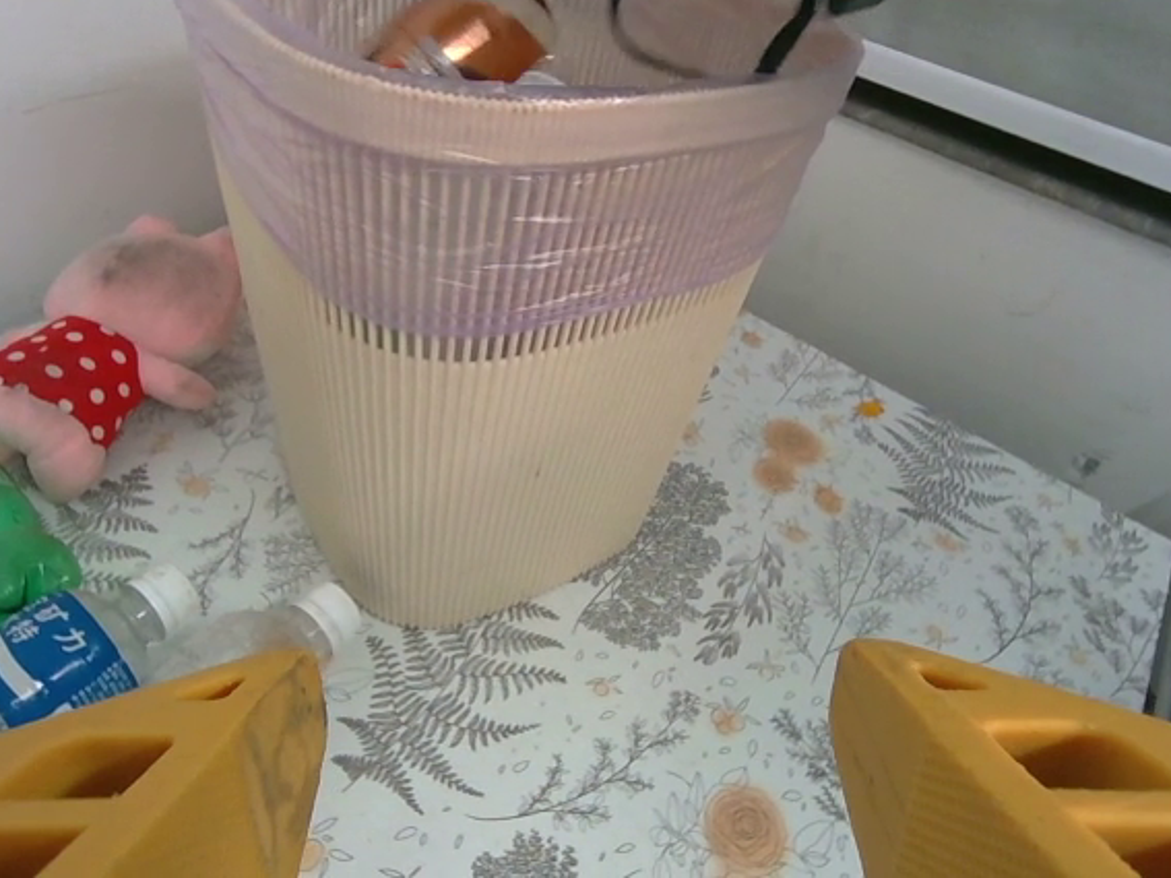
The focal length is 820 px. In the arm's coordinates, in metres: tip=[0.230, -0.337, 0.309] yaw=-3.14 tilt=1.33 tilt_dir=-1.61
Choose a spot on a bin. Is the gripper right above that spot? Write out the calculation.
Bin: pixel (488, 300)
Where the gripper would land: below the picture
Gap right in the picture ≈ -0.018 m
Gap up in the picture ≈ 0.181 m
Picture right, in the arm's axes = (cos(yaw), sin(yaw)) = (cos(-3.14), sin(-3.14)) = (-1.000, -0.002)
Picture up, in the arm's axes = (-sin(yaw), cos(yaw)) = (0.002, -1.000)
Move = gap right × picture right + gap up × picture up = -0.018 × (-1.000, -0.002) + 0.181 × (0.002, -1.000) = (0.018, -0.181) m
Goal = tip + move = (0.230, -0.337) + (0.018, -0.181) = (0.248, -0.518) m
Length of the move = √(0.018² + (-0.181)²) = 0.182 m
Lined up (within 0.02 m)? 0.182 ≥ 0.02, so no
